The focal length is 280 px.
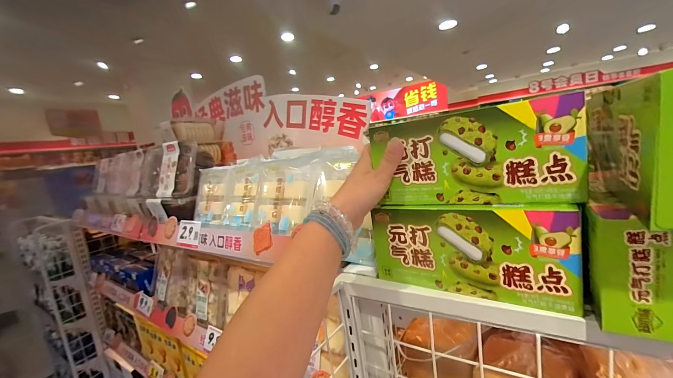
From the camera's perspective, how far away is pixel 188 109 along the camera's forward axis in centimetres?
111.2

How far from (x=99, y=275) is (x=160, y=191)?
0.643 m

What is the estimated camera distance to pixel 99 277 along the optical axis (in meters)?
1.062

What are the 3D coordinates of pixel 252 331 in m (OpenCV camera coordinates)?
(-0.065, 0.111, 0.221)

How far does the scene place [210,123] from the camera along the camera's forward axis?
1010mm

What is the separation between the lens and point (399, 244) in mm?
332

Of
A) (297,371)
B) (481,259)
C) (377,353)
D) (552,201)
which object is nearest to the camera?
(297,371)

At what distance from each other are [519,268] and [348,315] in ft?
0.699

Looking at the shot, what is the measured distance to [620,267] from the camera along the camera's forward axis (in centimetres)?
21.1

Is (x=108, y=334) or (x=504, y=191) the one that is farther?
(x=108, y=334)

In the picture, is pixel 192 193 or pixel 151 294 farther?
pixel 151 294

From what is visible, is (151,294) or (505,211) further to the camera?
(151,294)

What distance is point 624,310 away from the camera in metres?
0.213

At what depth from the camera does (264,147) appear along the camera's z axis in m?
0.913

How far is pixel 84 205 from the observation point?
0.936 meters

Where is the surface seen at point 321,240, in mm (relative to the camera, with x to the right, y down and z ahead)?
(-15, 50, 276)

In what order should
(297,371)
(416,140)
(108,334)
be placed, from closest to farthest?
(297,371)
(416,140)
(108,334)

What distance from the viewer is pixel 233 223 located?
57.8cm

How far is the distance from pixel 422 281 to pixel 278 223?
263 mm

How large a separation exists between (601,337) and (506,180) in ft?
0.490

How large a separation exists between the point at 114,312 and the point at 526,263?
55.78 inches

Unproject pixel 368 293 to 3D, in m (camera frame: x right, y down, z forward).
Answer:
(0.040, 0.132, 0.358)

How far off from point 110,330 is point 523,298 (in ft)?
4.833
